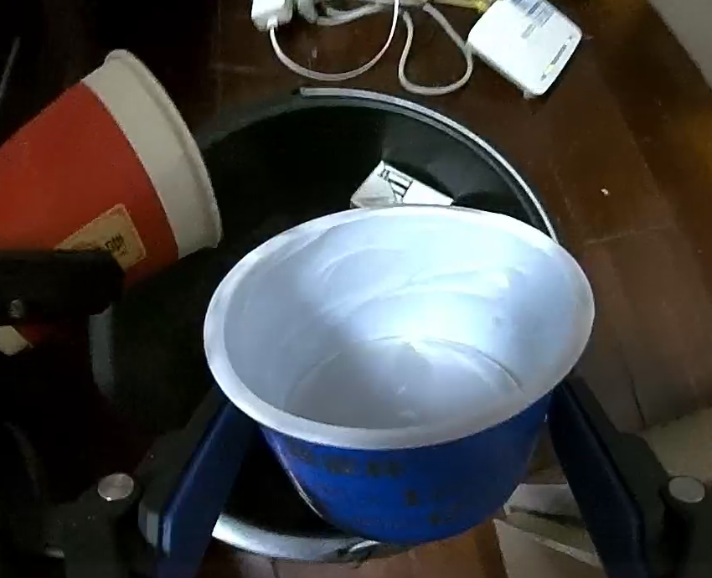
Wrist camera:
**Need the farther of the white router located at [523, 41] and the bin located at [461, 141] from the camera.
A) the white router B) the bin**
A

**Which would the camera see as farther away: the red cup located at [75, 183] or pixel [308, 534]?
A) the red cup located at [75, 183] B) pixel [308, 534]**
B

**Please report the distance between the lens and pixel [171, 218].
A) 25.4 centimetres B) 7.7 centimetres C) 14.0 centimetres D) 4.3 centimetres**
C

**Estimate the camera's range to pixel [153, 520].
A) 11.4 centimetres B) 7.4 centimetres C) 27.4 centimetres D) 17.7 centimetres**
B

**Distance of pixel [606, 542] from the lens?
A) 7.5 centimetres B) 3.0 centimetres C) 4.7 centimetres**
A

**Please report the distance between the lens and pixel [204, 481].
A) 72.0 centimetres B) 35.8 centimetres C) 17.8 centimetres D) 8.8 centimetres**
D

**closer to camera: pixel [681, 23] or pixel [260, 281]?
A) pixel [681, 23] B) pixel [260, 281]**
B

**Kindly provide the distance between the red cup located at [75, 183] and the white router located at [523, 41].
A) 85.7 centimetres B) 26.2 centimetres C) 57.8 centimetres D) 38.9 centimetres**
C

